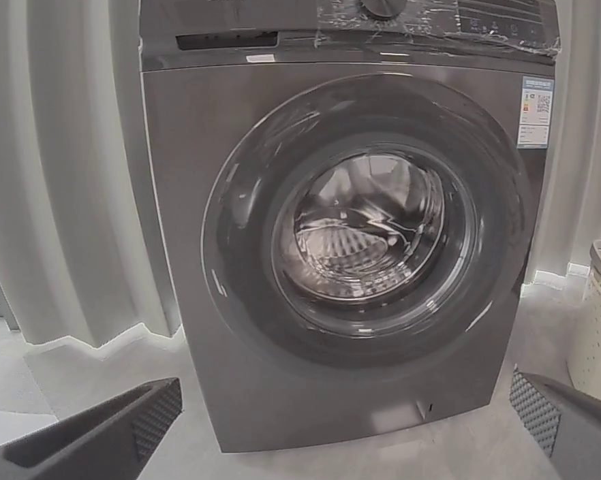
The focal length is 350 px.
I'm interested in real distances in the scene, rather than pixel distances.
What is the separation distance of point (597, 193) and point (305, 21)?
1334 mm

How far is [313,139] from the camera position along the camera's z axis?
16.11 inches

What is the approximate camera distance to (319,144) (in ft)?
1.36

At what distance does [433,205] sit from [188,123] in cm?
38.6

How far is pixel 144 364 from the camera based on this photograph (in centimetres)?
94.9

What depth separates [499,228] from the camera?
0.49m

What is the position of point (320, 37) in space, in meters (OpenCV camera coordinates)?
(0.020, -0.240, 0.379)

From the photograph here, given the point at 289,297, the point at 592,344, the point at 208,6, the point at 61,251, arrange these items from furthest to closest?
the point at 61,251, the point at 592,344, the point at 289,297, the point at 208,6

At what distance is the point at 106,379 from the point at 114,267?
1.011 feet

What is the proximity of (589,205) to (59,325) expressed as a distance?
1.90 meters

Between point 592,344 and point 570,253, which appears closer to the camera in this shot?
point 592,344

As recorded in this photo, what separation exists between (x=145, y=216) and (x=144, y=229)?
0.04 m

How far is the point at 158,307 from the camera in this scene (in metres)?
0.98

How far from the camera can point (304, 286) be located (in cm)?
60.6

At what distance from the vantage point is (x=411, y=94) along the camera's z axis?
39.4 cm

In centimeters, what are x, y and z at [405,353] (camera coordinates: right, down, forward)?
(16.9, 18.9, 55.8)

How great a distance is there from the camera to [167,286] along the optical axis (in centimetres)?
98.0

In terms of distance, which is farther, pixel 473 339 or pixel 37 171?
pixel 37 171

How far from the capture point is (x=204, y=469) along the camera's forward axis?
661 mm

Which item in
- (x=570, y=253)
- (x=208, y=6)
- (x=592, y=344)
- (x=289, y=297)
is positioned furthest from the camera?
(x=570, y=253)

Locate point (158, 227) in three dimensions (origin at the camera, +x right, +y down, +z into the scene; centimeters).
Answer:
(-37.2, -2.8, 90.5)

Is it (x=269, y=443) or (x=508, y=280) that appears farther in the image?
(x=269, y=443)

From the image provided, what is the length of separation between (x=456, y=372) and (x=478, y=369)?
0.178 ft
